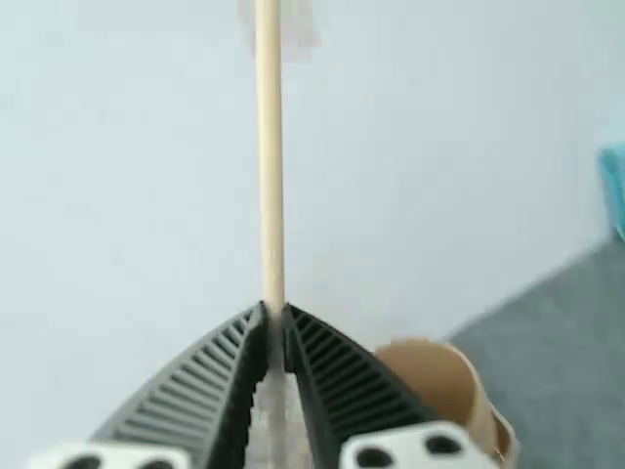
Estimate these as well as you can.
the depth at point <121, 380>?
~39 centimetres.
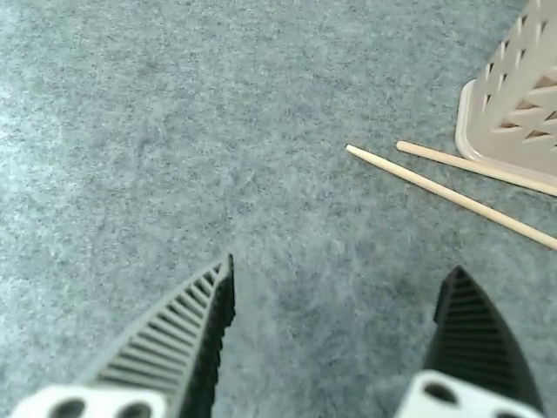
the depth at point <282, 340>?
~17 centimetres.
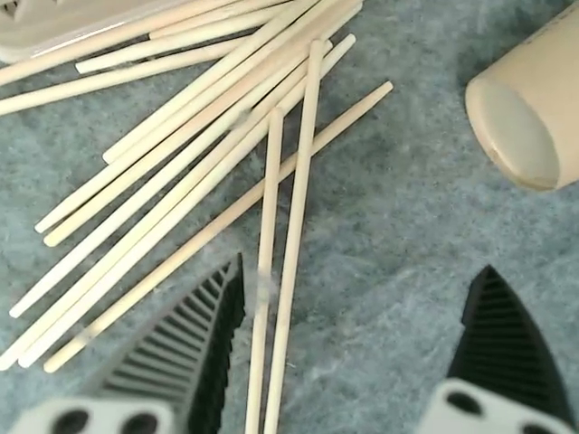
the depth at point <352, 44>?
~15 centimetres.
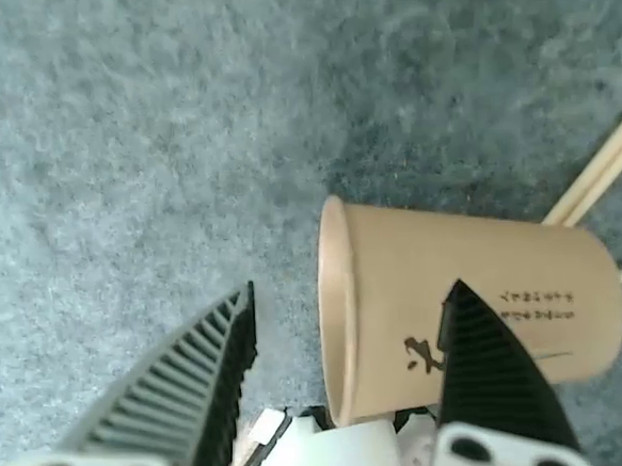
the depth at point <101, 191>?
~18 centimetres.
